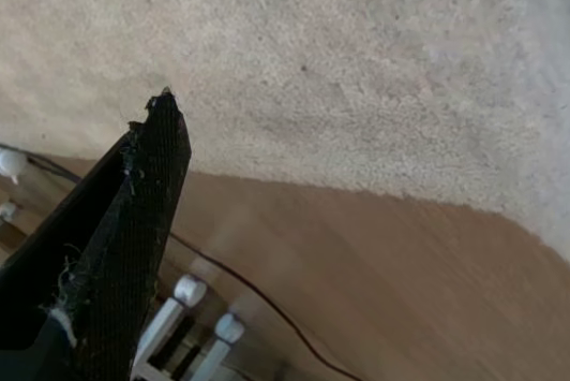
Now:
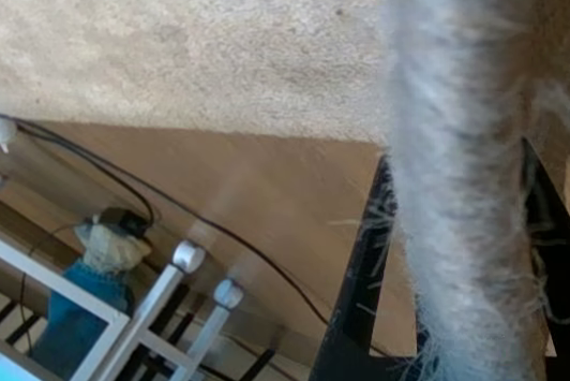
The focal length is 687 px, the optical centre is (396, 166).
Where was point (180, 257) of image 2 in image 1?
[181, 290]
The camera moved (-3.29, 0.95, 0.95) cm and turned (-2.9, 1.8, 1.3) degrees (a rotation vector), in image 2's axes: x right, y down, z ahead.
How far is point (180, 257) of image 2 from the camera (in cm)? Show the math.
Same point in image 1: (181, 290)
Lens distortion: small
With the camera's turn undone = (181, 290) rotated by (2.9, -1.8, -1.3) degrees = (161, 261)
Parallax in x = 161 - 180 = -19 px
Pixels from centre = 161 - 396 = -235 px
Depth = (focal length * move right - pixels from centre * move ahead) / parallax = (687 * (-3.29) - (-235) * 0.95) / (-19) = (-2260.23 - (-223.25)) / (-19) = -2036.98 / (-19) = 107.2 cm
